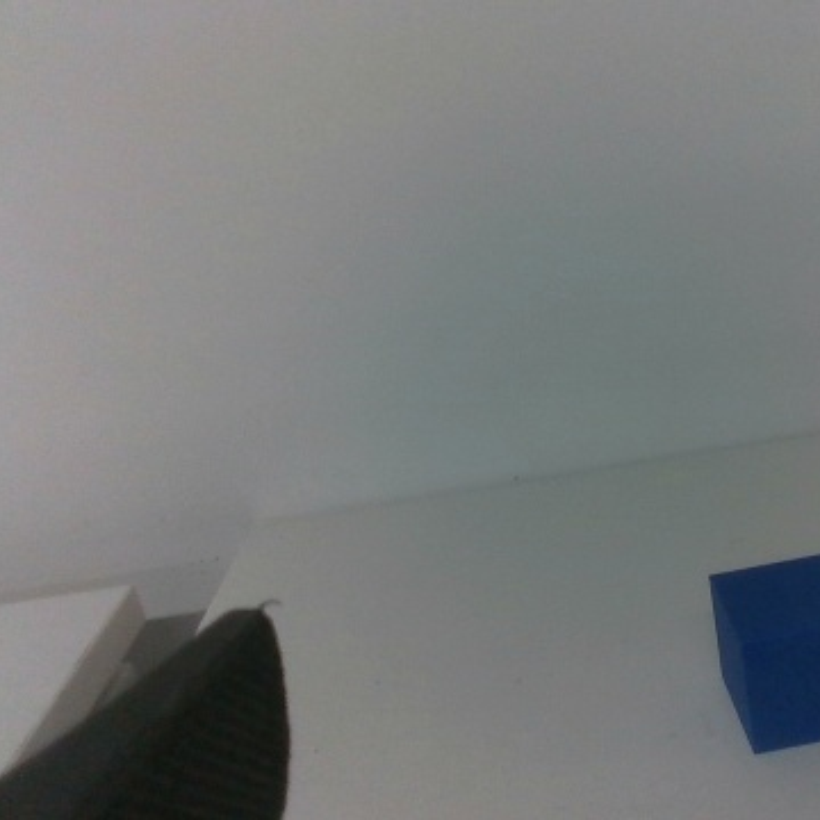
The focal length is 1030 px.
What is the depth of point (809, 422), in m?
0.647
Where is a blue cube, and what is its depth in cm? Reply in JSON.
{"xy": [796, 622], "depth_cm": 37.9}
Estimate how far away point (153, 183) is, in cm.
57.9
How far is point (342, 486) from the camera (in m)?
0.654
